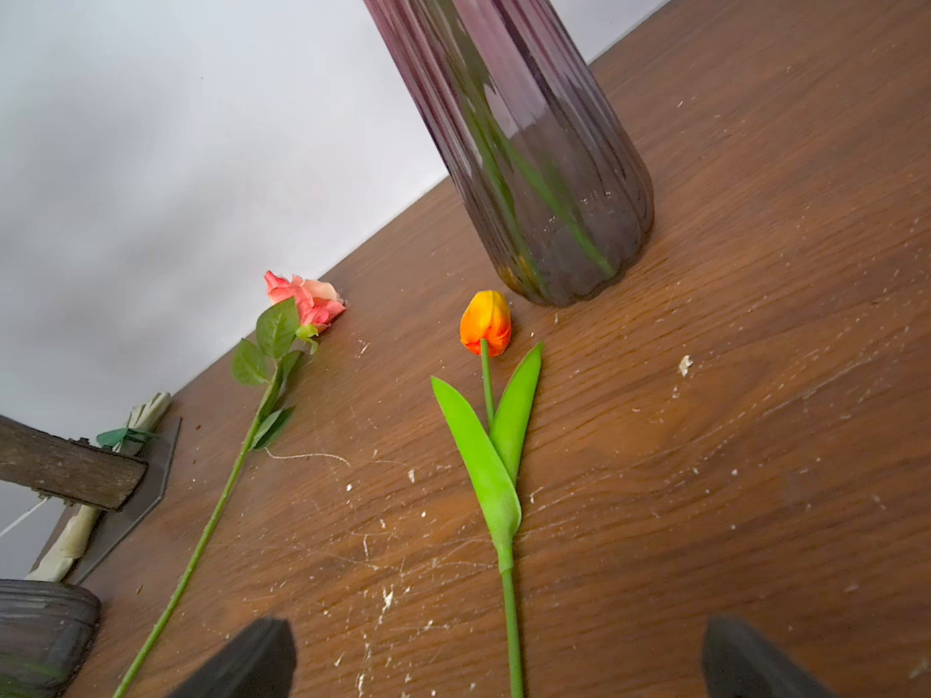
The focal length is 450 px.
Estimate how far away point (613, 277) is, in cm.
26.2
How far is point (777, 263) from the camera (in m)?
0.212
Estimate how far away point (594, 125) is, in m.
0.220
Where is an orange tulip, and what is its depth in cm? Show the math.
Location: (486, 317)
Endpoints: (460, 323), (510, 323)
Size in pixels = 510 - 460 = 50 px
Real size ≈ 3.3 cm
Depth = focal length · real size / size in pixels = 450 · 3.3 / 50 = 29.7 cm
